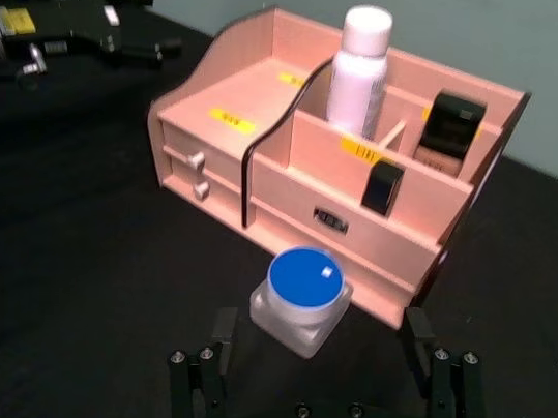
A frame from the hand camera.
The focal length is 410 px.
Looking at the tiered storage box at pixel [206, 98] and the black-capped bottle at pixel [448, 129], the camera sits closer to the black-capped bottle.
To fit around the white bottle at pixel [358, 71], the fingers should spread 4.1 cm.
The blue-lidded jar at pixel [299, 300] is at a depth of 27.1 cm.
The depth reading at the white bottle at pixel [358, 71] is 30.6 cm.
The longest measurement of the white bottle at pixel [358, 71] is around 9.8 cm.
